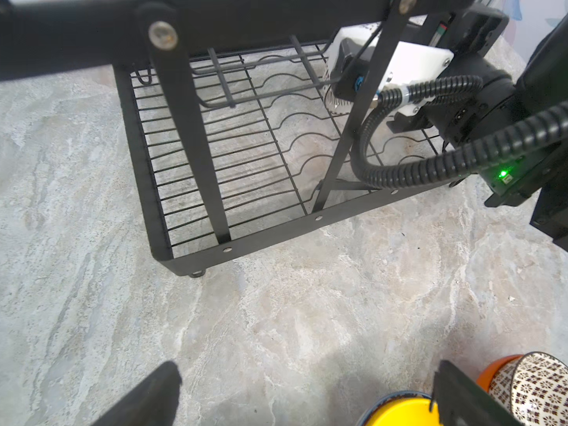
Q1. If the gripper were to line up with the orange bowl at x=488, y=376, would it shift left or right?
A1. The answer is right.

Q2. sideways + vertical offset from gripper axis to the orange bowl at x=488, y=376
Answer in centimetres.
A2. You'd move 17.5 cm right and 14.8 cm down.

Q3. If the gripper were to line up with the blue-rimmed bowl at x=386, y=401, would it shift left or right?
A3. The answer is right.

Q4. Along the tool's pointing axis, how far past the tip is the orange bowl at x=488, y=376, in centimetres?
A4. 10.0 cm or so.

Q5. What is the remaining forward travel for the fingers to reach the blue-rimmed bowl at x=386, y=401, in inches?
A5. I'd say 2.9 in.

